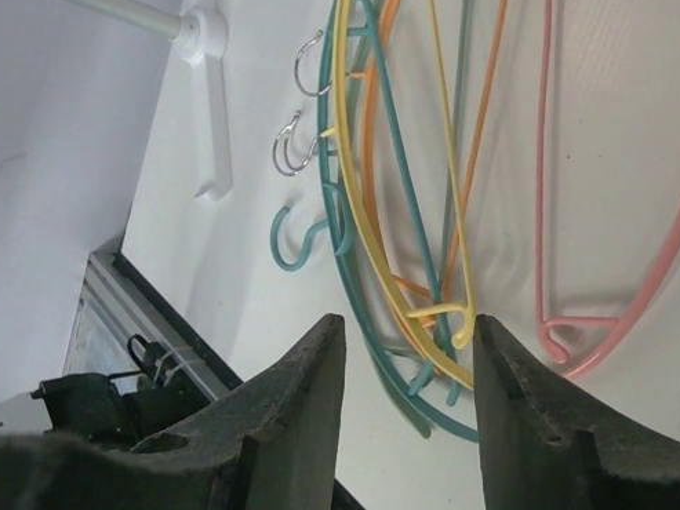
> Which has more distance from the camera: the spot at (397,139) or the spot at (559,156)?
spot at (397,139)
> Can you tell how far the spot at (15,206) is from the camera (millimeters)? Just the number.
790
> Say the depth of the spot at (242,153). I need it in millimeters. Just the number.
622
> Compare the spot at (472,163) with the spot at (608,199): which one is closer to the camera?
spot at (608,199)
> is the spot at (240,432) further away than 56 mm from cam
Yep.
